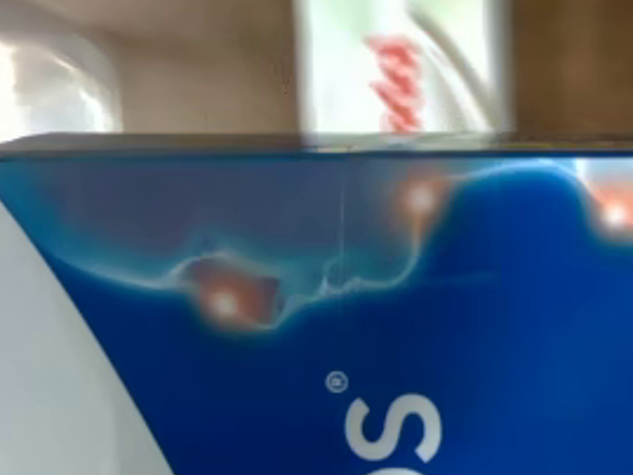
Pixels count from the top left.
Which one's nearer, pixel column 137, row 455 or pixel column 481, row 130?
Pixel column 137, row 455
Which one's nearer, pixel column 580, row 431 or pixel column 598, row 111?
Pixel column 580, row 431
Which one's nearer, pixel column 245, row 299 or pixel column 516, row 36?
Pixel column 245, row 299
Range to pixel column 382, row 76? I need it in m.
0.206 meters
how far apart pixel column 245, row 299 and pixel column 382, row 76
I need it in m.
0.156 meters
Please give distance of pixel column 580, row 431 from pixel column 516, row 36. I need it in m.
0.175 meters
